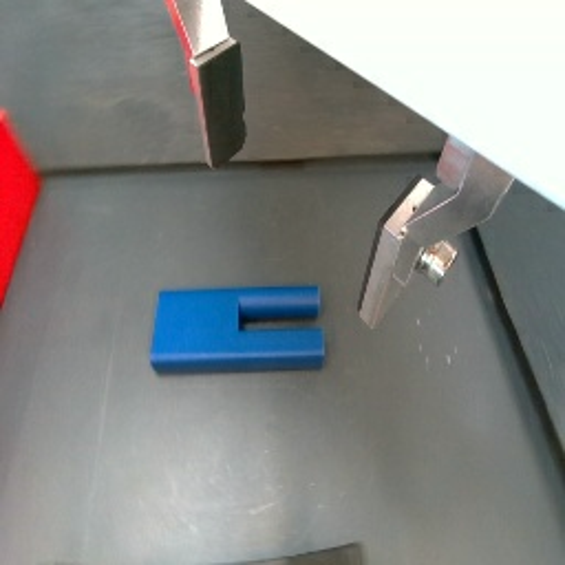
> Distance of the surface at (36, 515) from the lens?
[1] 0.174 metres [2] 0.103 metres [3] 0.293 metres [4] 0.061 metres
[1] 0.174 metres
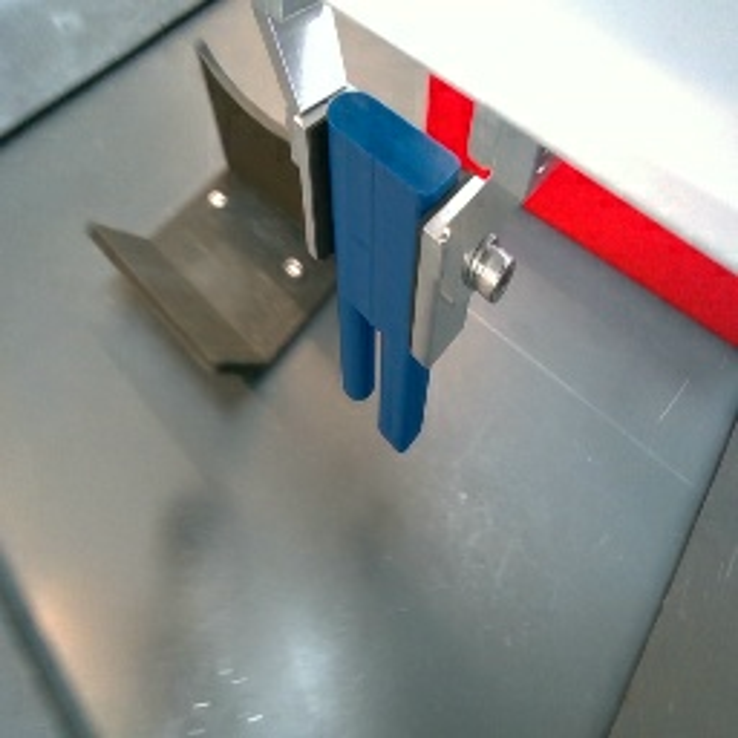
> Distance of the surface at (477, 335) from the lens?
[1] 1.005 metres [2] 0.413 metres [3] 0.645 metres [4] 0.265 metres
[4] 0.265 metres
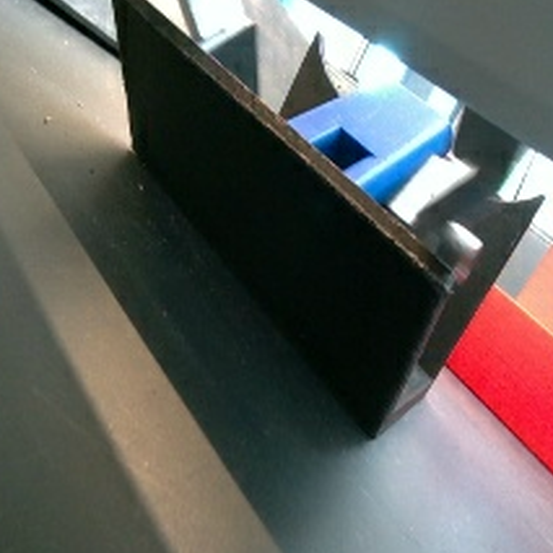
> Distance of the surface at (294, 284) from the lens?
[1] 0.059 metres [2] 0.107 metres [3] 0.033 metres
[2] 0.107 metres
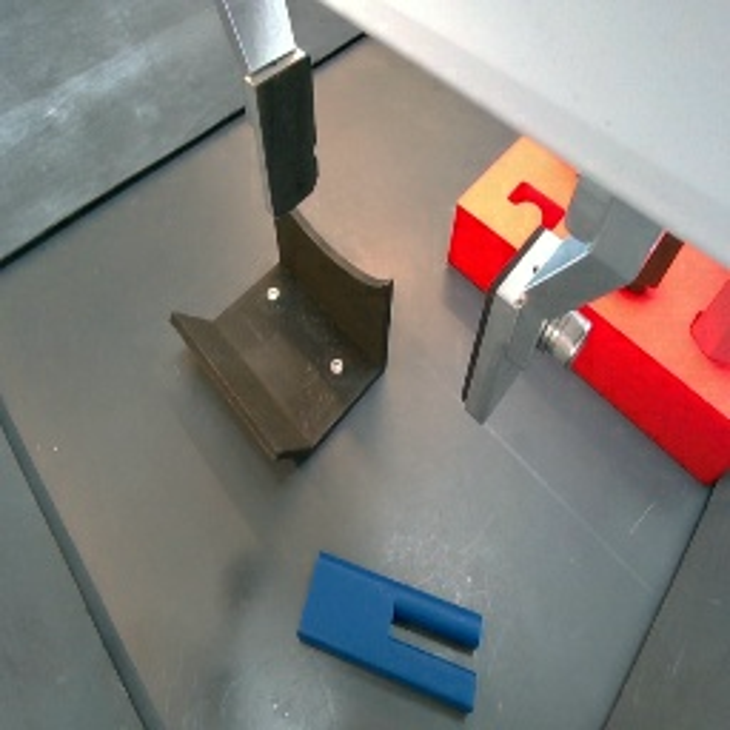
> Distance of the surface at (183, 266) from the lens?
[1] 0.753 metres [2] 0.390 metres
[2] 0.390 metres
